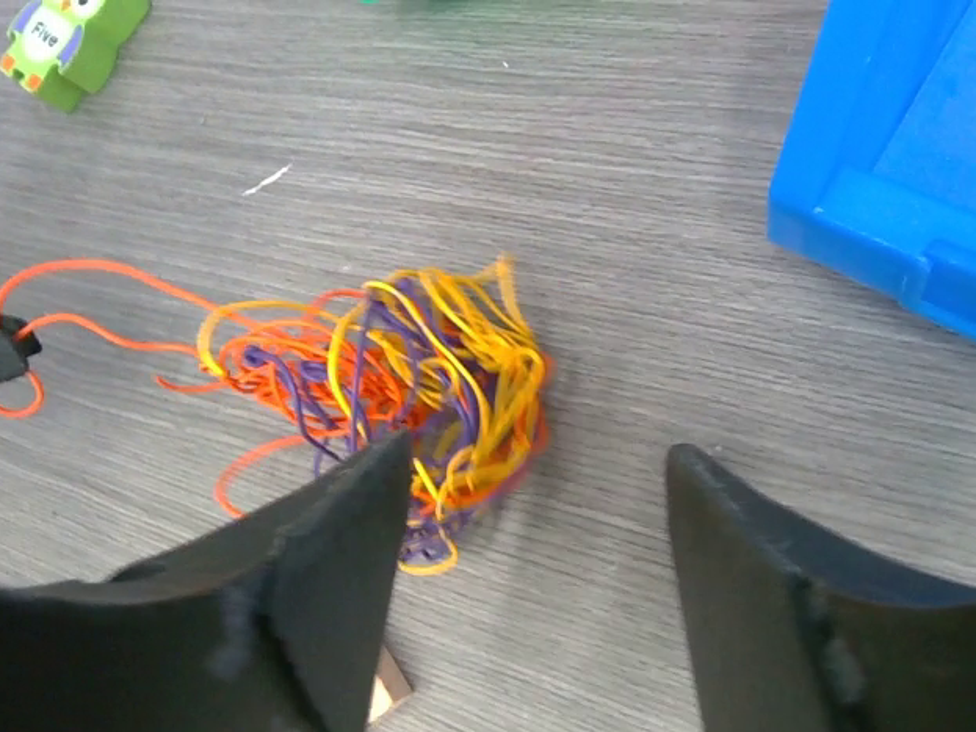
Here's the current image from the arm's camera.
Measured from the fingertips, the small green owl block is 335 mm away.
